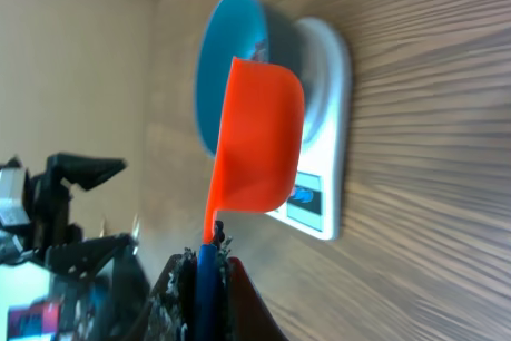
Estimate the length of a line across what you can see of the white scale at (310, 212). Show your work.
True span ≈ 21.2 cm
Edge pixels: (302, 230), (320, 20)
Apparent span = √((320 − 302)² + (230 − 20)²) = 211 px
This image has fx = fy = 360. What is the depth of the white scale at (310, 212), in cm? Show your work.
Depth = focal length × true span / apparent span = 360 × 21.2 / 211 = 36.2 cm
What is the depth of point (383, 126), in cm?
30.8
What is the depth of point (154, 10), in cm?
107.0
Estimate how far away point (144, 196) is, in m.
1.12
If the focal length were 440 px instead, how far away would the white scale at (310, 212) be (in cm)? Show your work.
Depth = focal length × true span / apparent span = 440 × 21.2 / 211 = 44.2 cm
